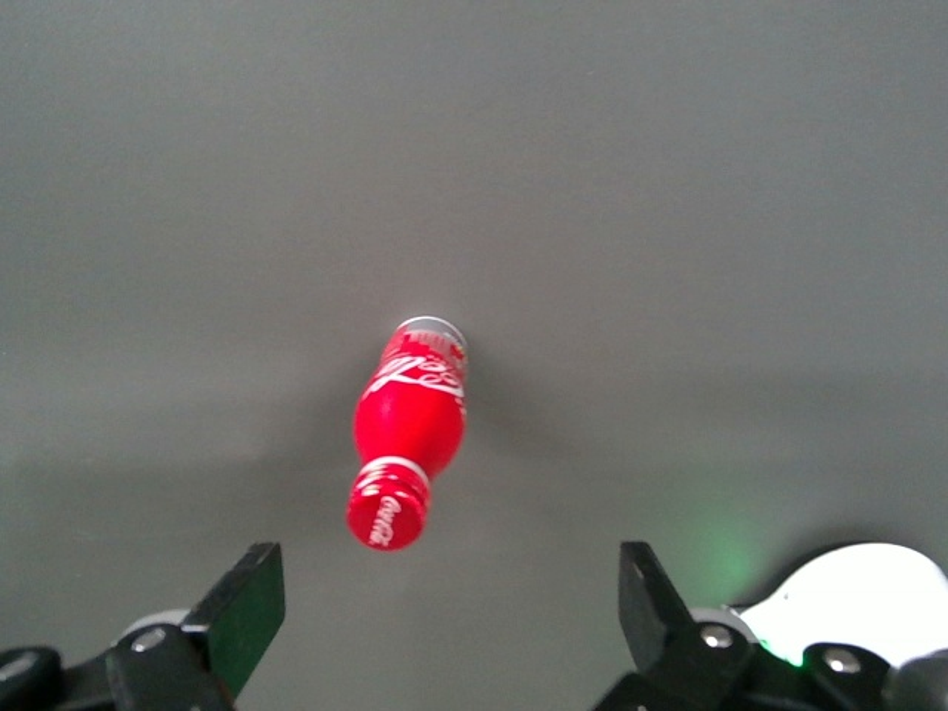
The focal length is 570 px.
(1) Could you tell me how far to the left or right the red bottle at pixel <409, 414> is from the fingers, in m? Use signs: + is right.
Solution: -0.022
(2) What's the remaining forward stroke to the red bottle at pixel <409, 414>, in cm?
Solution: 9.7
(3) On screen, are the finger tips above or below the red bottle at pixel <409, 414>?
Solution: below
